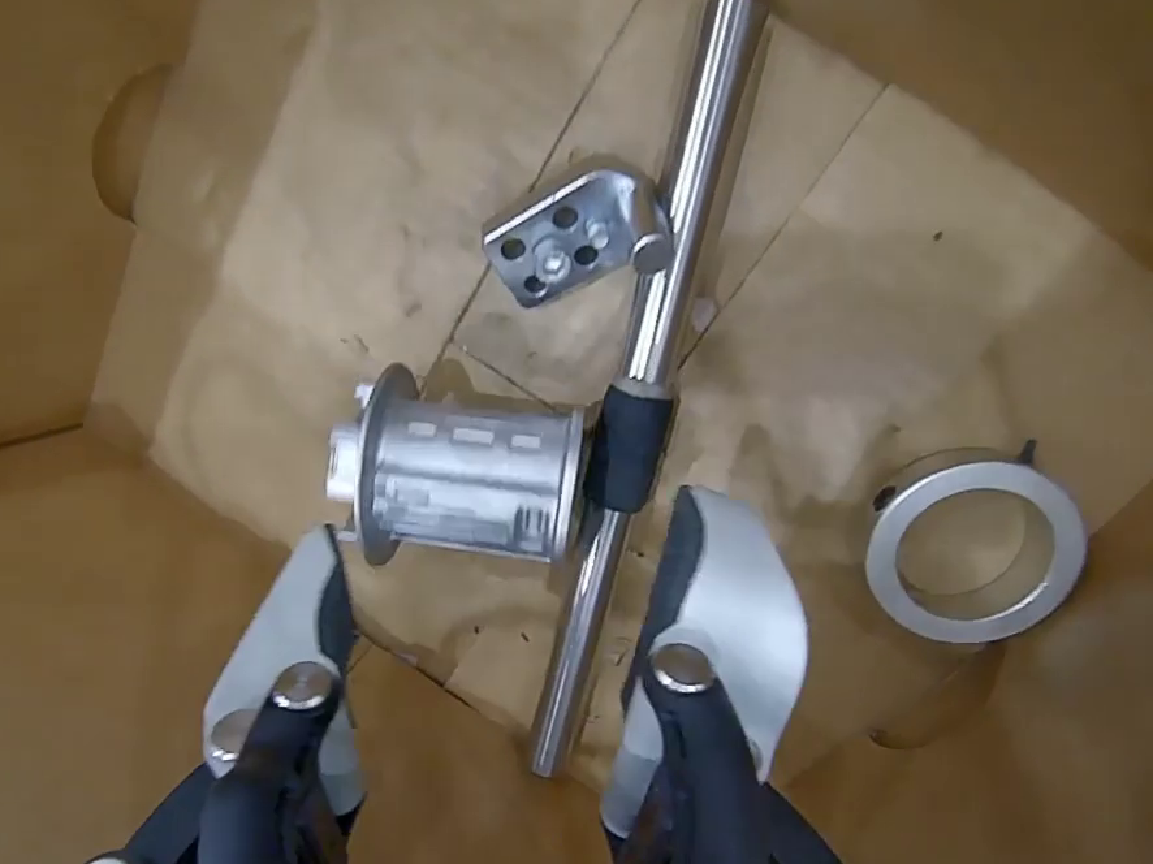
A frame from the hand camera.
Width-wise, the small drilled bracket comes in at 3 cm.
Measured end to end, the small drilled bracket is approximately 5 cm.
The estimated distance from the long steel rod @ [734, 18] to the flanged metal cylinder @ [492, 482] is 12 cm.
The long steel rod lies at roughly 13 cm from the camera.
